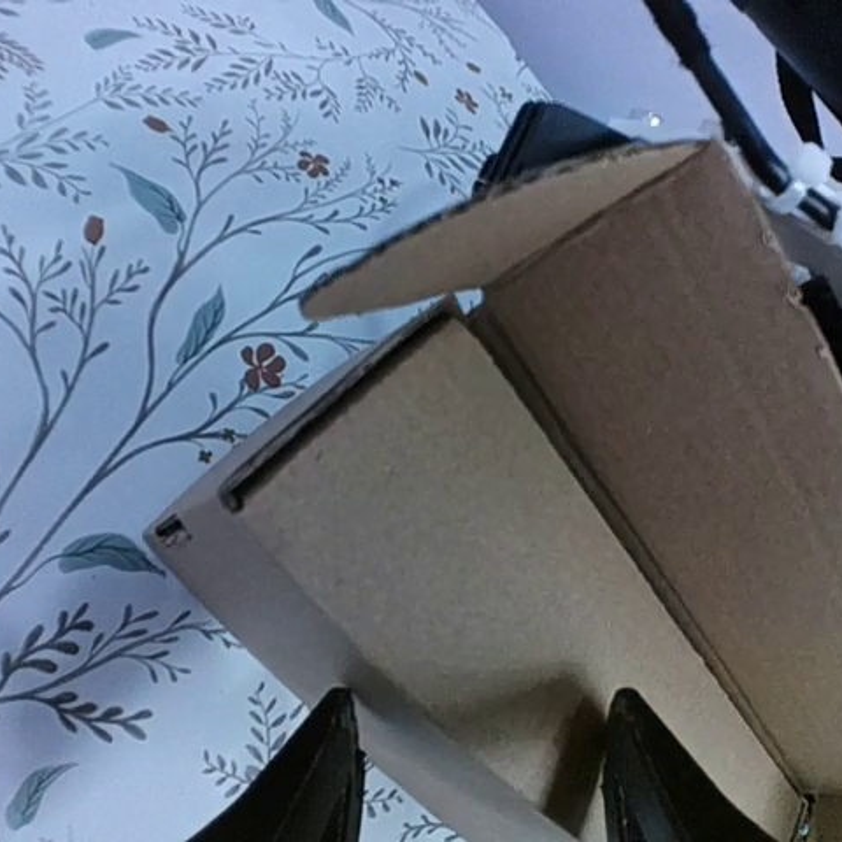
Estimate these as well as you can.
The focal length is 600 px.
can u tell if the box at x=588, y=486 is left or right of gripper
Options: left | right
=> right
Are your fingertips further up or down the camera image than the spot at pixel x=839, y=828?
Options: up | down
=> up
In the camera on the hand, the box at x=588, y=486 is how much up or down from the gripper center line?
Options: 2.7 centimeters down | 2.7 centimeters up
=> 2.7 centimeters up
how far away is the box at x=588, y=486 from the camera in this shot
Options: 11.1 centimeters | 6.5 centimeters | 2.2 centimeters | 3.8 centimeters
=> 11.1 centimeters
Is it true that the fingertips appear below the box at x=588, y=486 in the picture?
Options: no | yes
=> yes
